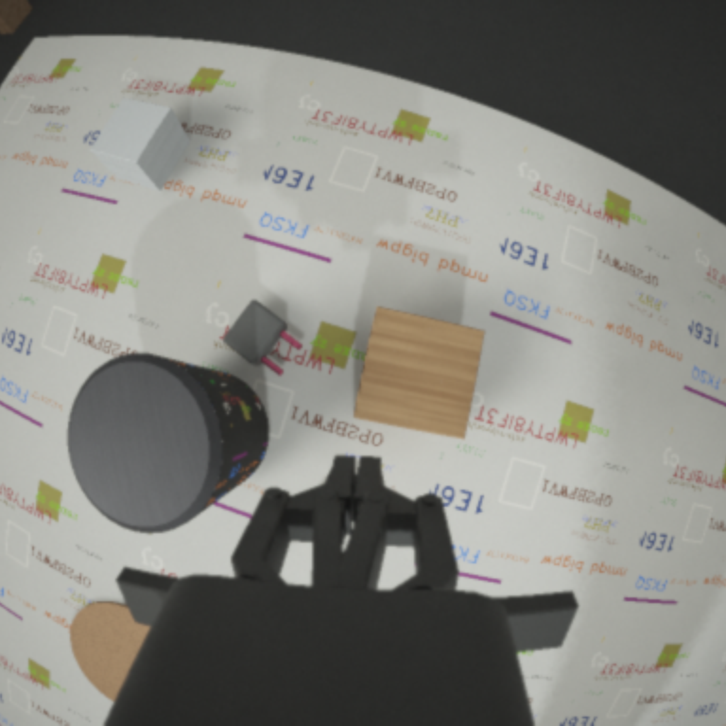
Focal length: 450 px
**Is the gripper going to be short of the cube seen at (418, 373) even after moving 30 mm in the direction it points? Answer yes or no.**
yes

**Does the can lie closer than 40 mm to the tips of the claw? Answer yes or no.**
no

**Would the gripper have to move left or right to meet the coaster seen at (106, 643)?**
left

**In the direction the fingers point, how far is the coaster ahead of the jaws? No need to be exact.**
32 mm

**Is the tool tip left of the cube seen at (418, 373)? Answer yes or no.**
yes

**How far do the arm's fingertips sit from the spot at (677, 658)? No need to be exact.**
366 mm

**In this wrist-cam shot, is the charger right of the fingers? Answer yes or no.**
no

